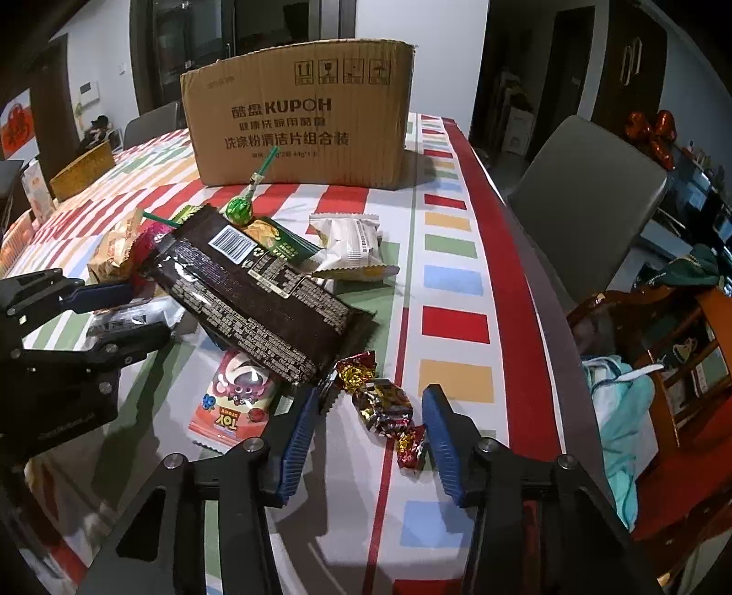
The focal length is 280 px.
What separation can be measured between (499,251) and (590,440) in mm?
156

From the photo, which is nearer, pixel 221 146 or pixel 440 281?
pixel 440 281

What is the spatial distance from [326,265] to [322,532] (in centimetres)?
13.7

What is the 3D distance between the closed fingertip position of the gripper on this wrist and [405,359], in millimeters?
28

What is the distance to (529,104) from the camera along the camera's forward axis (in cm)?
228.2

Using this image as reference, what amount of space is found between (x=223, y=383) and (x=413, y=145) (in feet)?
1.317

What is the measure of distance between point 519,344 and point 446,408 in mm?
86

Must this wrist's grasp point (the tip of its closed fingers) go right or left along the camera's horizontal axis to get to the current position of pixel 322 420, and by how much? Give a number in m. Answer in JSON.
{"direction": "left", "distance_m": 0.023}

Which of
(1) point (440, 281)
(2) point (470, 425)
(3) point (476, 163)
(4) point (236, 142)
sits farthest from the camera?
(3) point (476, 163)

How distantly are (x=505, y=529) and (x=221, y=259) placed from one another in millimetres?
157

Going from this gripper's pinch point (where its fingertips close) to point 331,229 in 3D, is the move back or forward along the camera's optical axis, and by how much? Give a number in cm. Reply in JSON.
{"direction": "forward", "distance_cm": 4.3}

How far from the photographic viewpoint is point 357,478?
0.350 ft

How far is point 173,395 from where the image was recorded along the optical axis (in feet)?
0.407

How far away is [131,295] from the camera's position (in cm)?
15.7

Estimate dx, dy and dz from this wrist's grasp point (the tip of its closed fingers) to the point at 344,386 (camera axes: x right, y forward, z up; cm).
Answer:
(-1.3, 0.2, 0.3)

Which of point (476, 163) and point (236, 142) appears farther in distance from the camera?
point (476, 163)

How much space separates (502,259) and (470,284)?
4.7cm

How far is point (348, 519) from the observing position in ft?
0.310

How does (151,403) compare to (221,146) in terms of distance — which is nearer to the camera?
(151,403)

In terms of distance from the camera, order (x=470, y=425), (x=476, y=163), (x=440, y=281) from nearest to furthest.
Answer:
(x=470, y=425), (x=440, y=281), (x=476, y=163)

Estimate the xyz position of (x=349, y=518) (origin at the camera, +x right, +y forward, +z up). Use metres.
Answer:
(-0.008, 0.095, -0.084)

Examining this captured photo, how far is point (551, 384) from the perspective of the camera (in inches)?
5.37

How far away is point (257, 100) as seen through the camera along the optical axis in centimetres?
19.0

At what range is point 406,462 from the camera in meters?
0.107

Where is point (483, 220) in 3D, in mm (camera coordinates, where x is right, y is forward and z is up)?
(105, 236, 88)

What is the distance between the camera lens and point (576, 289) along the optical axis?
19.71 inches

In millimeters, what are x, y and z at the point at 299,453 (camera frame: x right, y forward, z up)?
(-24, 85, -47)
